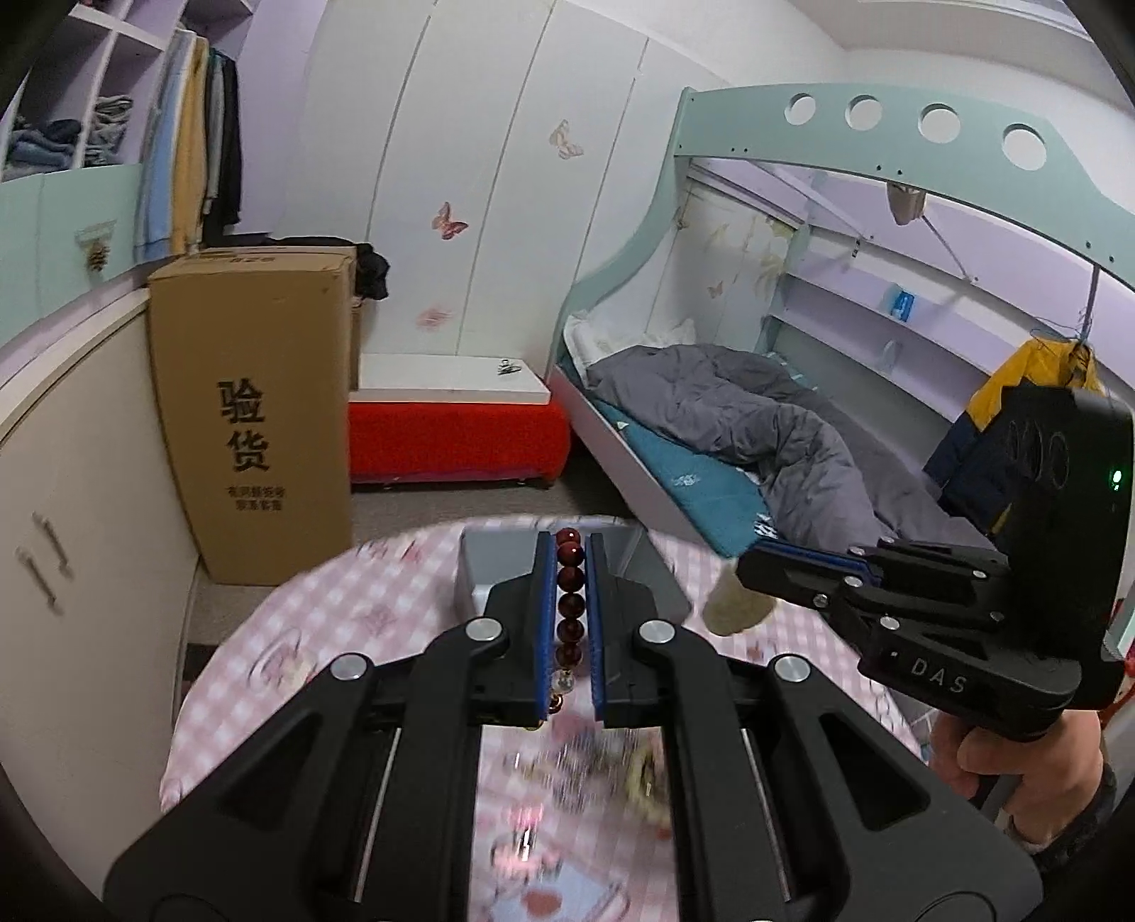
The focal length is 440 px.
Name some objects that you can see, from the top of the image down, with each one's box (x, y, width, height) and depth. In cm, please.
1. large brown cardboard box: [149, 248, 204, 337], 66.2 cm
2. small blue box: [890, 291, 24, 31], 139.4 cm
3. white pillow: [563, 314, 133, 68], 161.4 cm
4. grey blanket: [588, 345, 402, 207], 89.9 cm
5. red upholstered bench: [349, 401, 222, 83], 128.6 cm
6. grey plastic box: [455, 522, 237, 101], 30.7 cm

